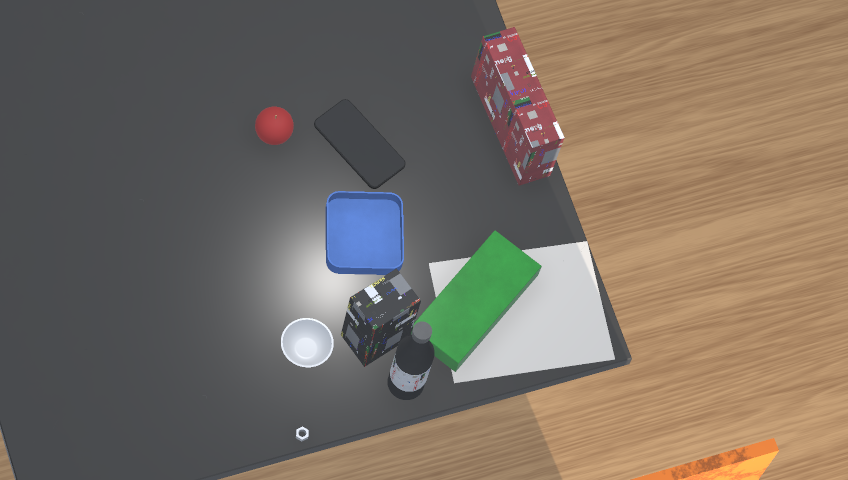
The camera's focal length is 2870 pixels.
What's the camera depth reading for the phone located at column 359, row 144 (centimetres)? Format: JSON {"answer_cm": 478}
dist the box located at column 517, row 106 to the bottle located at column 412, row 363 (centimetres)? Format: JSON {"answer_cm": 49}
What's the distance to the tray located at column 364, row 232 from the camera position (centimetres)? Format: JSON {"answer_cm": 472}
